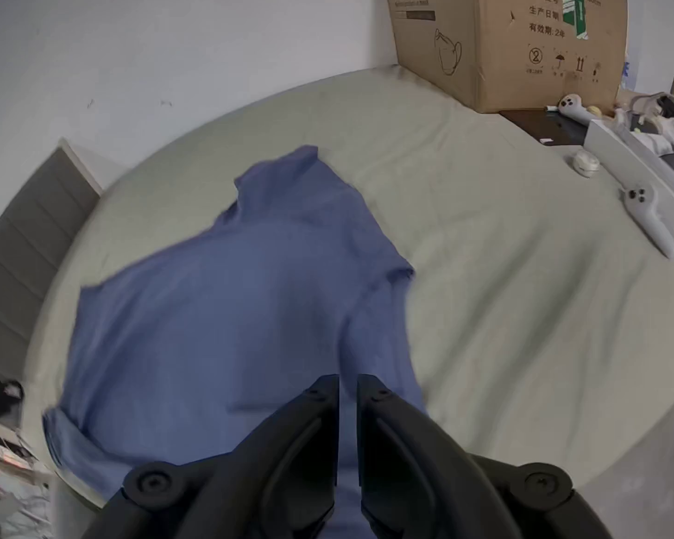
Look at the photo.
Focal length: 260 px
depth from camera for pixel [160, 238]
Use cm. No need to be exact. 43 centimetres
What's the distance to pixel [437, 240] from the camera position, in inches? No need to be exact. 11 inches
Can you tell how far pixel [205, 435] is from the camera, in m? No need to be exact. 0.20 metres
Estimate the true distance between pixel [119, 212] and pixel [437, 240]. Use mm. 865 millimetres
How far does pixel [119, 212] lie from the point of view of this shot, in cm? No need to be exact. 62 centimetres
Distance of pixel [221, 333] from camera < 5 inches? no
